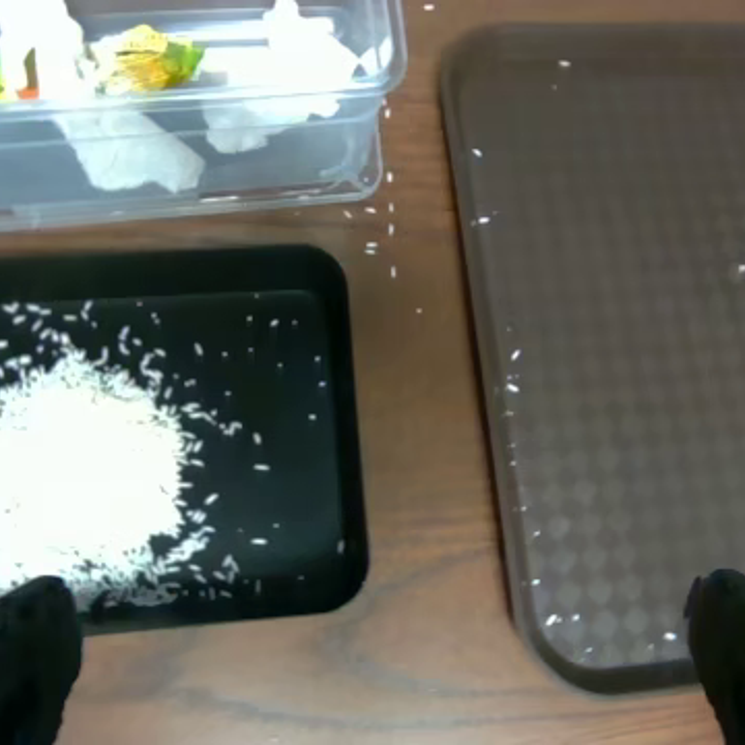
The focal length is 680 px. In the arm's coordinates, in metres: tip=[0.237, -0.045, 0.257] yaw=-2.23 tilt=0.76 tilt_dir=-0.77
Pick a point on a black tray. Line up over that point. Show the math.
Black tray: pixel (288, 503)
Where the gripper would land: (321, 586)
Offset right in the image ≈ -0.018 m
Offset up in the image ≈ 0.042 m
Image right, in the arm's axes = (cos(yaw), sin(yaw)) = (cos(-2.23), sin(-2.23)) = (-0.612, -0.790)
Image up, in the arm's axes = (-sin(yaw), cos(yaw)) = (0.790, -0.612)
Move = offset right × image right + offset up × image up = -0.018 × (-0.612, -0.790) + 0.042 × (0.790, -0.612) = (0.044, -0.011) m
New position = tip + move = (0.237, -0.045) + (0.044, -0.011) = (0.281, -0.056) m
Length of the move = √(0.044² + (-0.011)²) = 0.045 m
Lined up before the move (within 0.02 m)? 0.045 ≥ 0.02, so no
